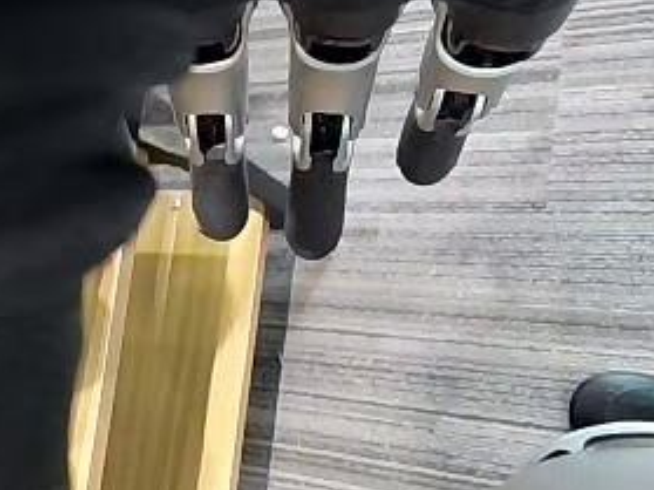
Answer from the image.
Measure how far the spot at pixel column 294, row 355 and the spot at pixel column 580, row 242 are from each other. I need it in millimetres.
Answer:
Around 255 mm.
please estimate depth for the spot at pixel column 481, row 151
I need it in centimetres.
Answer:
Around 60.0 cm.
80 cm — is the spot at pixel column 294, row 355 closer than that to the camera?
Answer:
Yes.
